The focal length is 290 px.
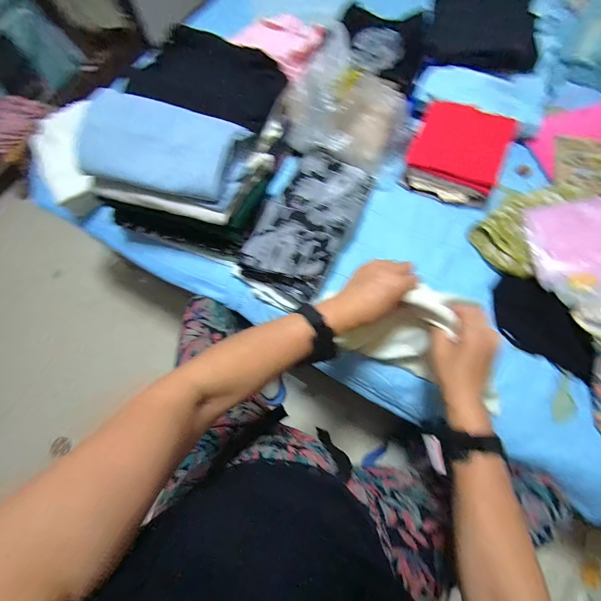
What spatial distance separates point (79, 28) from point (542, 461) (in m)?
2.494

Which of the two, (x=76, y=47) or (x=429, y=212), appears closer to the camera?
(x=429, y=212)

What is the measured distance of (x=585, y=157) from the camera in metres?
0.662

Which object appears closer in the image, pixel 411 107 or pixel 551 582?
pixel 411 107

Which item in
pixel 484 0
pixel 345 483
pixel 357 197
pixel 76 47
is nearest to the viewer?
pixel 345 483

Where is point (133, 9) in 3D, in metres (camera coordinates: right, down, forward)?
(-0.964, -1.677, 1.682)

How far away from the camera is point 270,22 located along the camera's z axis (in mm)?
729

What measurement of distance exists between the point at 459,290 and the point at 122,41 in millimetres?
1953

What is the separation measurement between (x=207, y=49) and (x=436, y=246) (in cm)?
63.5

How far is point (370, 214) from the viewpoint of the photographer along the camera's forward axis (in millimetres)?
648

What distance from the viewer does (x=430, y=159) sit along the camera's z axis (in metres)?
0.664

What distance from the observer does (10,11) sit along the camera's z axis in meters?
1.195

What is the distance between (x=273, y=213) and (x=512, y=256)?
0.491 m

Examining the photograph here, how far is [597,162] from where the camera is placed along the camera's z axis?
0.649 meters

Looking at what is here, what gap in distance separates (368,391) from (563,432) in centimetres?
33.0

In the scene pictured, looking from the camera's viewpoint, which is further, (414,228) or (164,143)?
(414,228)

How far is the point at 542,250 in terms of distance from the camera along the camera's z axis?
57.3 centimetres

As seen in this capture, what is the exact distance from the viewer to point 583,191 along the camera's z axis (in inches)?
23.67

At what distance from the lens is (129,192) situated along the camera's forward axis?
0.533 m

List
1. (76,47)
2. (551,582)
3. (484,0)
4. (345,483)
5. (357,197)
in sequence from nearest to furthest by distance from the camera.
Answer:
1. (345,483)
2. (357,197)
3. (484,0)
4. (551,582)
5. (76,47)

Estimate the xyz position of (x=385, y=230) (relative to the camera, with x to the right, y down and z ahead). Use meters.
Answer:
(0.186, -0.154, 0.645)

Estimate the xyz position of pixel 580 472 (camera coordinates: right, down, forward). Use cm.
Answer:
(47.6, 29.2, 50.5)

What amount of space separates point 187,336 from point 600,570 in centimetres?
126.1
